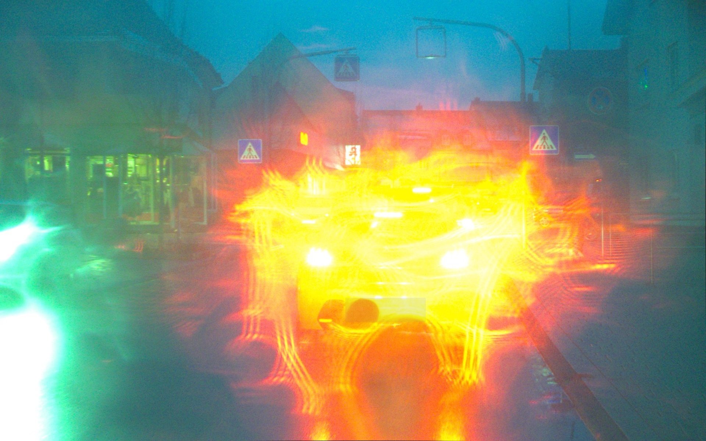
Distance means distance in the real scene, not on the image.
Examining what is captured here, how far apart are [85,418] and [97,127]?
126 ft

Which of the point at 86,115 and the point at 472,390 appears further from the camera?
the point at 86,115

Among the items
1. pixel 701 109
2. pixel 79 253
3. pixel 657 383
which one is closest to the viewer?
pixel 657 383

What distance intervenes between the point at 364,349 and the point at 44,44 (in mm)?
37070

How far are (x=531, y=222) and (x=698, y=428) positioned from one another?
24588mm

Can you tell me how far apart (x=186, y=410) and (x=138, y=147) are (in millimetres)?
36948

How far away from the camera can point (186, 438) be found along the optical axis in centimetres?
776

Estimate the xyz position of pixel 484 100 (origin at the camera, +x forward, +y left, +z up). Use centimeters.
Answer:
(3255, -346, 296)

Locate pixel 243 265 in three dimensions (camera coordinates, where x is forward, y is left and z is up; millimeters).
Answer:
(39711, 3381, -1536)

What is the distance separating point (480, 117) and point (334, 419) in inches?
873

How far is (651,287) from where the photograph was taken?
18.7 m

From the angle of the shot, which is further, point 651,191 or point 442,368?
point 651,191

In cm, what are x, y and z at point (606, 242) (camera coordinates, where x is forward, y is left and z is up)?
(2725, -555, -57)

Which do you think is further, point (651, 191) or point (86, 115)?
point (86, 115)

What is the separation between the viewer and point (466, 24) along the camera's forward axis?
3255cm

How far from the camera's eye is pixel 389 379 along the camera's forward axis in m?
11.1

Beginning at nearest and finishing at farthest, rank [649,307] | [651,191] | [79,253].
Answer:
[649,307] → [79,253] → [651,191]

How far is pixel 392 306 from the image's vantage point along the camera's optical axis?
11060 mm

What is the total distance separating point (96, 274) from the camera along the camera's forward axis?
64.7 feet

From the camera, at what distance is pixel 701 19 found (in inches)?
1221

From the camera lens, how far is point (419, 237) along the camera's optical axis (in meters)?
11.3

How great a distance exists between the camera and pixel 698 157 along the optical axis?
3154cm

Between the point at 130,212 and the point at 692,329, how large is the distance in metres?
33.6
